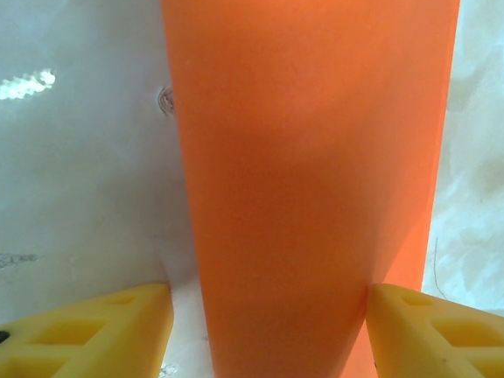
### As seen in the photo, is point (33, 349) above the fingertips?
no

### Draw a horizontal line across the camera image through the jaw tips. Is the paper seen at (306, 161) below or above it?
above

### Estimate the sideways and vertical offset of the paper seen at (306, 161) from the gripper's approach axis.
right 0.3 in, then up 1.5 in

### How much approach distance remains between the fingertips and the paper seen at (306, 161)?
0.2 in

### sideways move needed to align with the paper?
right 0.3 in

